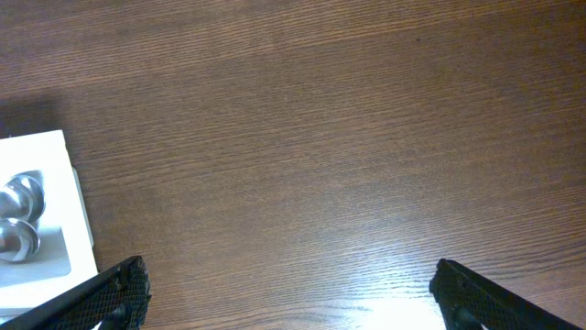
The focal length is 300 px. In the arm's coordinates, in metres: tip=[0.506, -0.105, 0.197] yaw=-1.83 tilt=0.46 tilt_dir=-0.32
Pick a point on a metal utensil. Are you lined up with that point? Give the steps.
Metal utensil: at (19, 236)
Going straight down, the gripper lands at: (285, 205)
Gap right in the picture ≈ -0.224 m
Gap up in the picture ≈ -0.024 m
Picture right, in the arm's axes = (cos(yaw), sin(yaw)) = (cos(-1.83), sin(-1.83)) = (-0.256, -0.967)
Picture up, in the arm's axes = (-sin(yaw), cos(yaw)) = (0.967, -0.256)
Move = gap right × picture right + gap up × picture up = -0.224 × (-0.256, -0.967) + (-0.024) × (0.967, -0.256) = (0.034, 0.223) m
New position = tip + move = (0.506, -0.105) + (0.034, 0.223) = (0.540, 0.118) m
Distance to move = √(0.034² + 0.223²) = 0.226 m
Lined up (within 0.02 m)? 0.226 ≥ 0.02, so no
